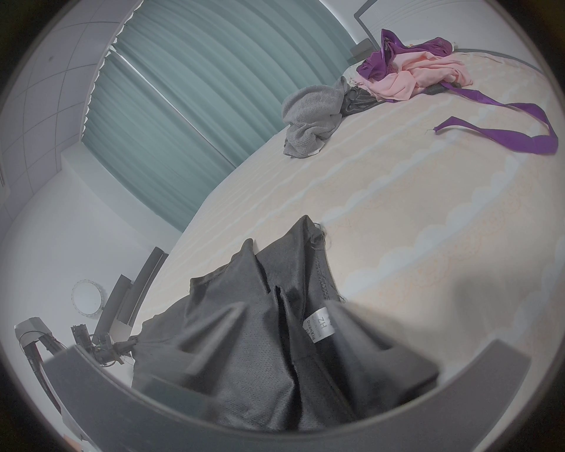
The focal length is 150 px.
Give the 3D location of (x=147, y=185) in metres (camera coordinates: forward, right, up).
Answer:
(1.741, -1.969, 0.591)

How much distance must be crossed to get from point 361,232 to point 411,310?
0.07 meters

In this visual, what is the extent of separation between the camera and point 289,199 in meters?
0.23

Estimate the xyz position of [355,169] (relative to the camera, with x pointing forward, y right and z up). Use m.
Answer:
(0.172, 0.091, 0.070)

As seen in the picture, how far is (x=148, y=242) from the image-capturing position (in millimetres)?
1833

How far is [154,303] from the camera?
0.44 meters

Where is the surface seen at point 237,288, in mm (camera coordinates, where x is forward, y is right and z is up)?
(165, -51, -71)

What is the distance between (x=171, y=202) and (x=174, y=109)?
1.31 metres

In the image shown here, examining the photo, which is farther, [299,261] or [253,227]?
[253,227]

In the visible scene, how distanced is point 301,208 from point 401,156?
135 millimetres

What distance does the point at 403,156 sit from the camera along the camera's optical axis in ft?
0.43

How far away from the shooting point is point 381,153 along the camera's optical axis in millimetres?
157

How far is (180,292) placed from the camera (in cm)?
31.1

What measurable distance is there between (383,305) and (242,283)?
5.51 inches

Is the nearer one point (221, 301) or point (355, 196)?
point (355, 196)

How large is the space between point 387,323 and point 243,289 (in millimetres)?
138

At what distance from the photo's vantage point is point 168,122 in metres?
1.23

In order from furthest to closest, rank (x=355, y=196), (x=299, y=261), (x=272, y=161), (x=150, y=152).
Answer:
(x=150, y=152), (x=272, y=161), (x=355, y=196), (x=299, y=261)

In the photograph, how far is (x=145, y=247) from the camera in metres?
1.78

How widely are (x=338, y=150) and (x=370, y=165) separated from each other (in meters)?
0.09

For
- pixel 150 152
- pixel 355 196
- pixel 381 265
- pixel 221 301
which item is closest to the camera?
pixel 381 265

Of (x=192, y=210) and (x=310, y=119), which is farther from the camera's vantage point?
(x=192, y=210)

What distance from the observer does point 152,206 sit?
197.5 centimetres
